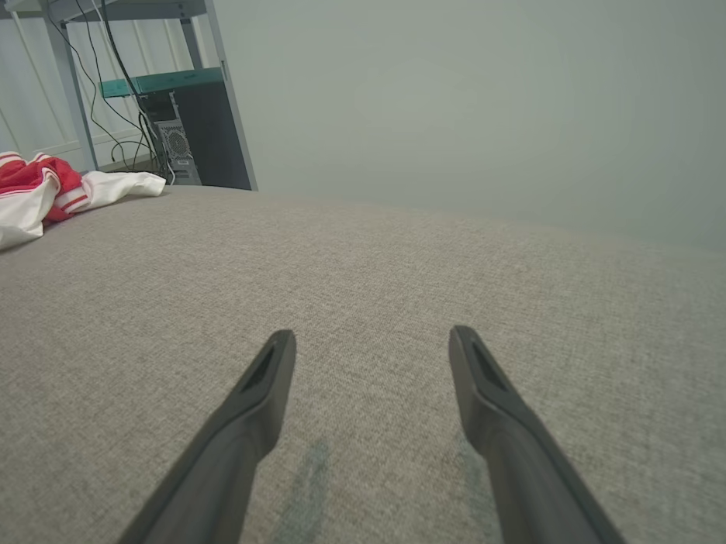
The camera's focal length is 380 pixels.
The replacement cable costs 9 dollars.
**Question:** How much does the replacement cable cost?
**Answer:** The replacement cable costs 9 dollars.

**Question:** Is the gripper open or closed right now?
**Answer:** It's open

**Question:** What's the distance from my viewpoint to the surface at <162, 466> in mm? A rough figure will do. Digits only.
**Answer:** 114

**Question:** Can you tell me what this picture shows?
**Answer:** Two dark gripper fingers reach over a bare grey-brown surface, with a pale wall behind and, to the left, a red and white cloth and a dark computer tower with cables near a metal frame.

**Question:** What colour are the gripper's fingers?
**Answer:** Dark grey

